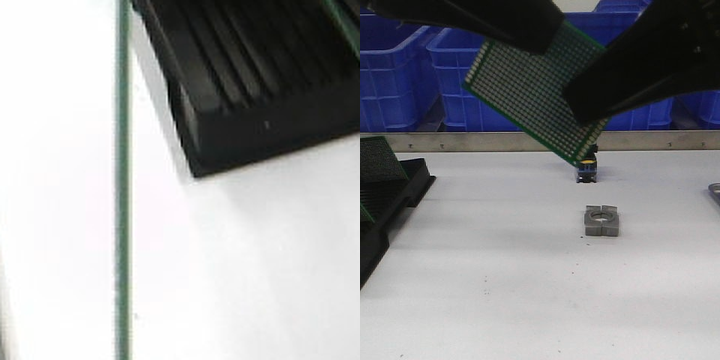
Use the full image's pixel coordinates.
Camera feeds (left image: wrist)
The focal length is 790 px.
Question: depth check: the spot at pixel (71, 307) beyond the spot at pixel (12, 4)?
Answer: no

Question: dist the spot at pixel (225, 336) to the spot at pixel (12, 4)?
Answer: 10.5 inches

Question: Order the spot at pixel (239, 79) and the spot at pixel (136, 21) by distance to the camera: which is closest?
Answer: the spot at pixel (239, 79)

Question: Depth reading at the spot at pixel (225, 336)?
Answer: 13.4 inches

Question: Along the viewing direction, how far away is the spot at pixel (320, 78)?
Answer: 15.2 inches

